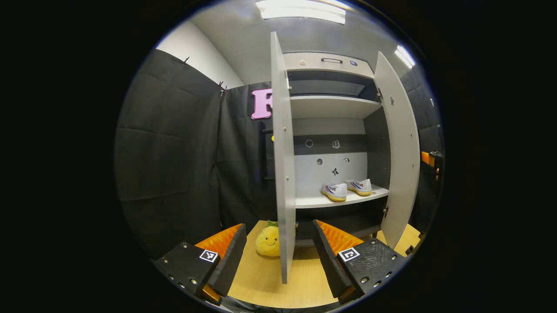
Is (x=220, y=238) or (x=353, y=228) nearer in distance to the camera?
(x=220, y=238)

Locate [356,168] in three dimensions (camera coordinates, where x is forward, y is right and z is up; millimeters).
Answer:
(745, 472, -79)

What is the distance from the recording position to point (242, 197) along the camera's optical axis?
1.258m

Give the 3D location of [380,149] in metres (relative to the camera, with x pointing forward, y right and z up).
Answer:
(0.590, 0.538, 0.046)

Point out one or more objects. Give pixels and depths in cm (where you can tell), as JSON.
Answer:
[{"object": "shoe cabinet", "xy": [329, 61], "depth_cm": 49.6}, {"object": "yellow plush toy", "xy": [268, 241], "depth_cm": 57.7}, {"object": "wooden floor", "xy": [261, 278]}]

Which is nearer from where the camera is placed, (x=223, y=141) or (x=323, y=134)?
(x=323, y=134)

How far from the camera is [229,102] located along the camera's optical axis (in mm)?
1272

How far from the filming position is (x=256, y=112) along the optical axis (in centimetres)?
126.2

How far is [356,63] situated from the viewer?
19.14 inches

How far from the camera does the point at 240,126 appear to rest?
1.260m

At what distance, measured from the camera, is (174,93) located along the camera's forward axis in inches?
28.37

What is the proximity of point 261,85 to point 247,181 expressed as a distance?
1.092 m

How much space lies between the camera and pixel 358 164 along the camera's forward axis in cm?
74.2

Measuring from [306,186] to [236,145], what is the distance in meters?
0.802

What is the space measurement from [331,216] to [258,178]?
0.759 metres

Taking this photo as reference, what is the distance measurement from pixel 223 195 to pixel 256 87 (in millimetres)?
1306

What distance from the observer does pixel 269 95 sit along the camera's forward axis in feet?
4.066
